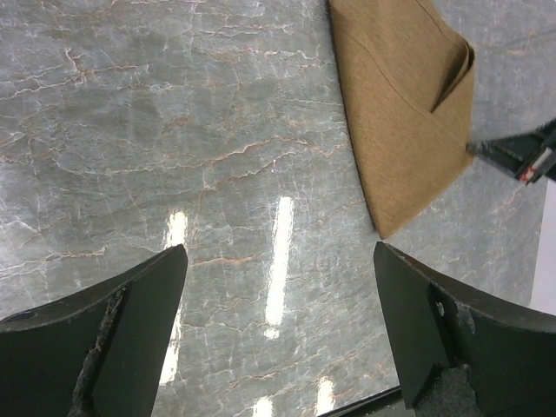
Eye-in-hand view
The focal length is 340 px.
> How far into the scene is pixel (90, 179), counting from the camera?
Roughly 228 mm
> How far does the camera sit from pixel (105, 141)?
Roughly 232 mm
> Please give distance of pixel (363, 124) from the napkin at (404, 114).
Roughly 73 mm
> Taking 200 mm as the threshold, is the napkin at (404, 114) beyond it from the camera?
Yes
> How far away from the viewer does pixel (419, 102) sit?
Roughly 428 mm
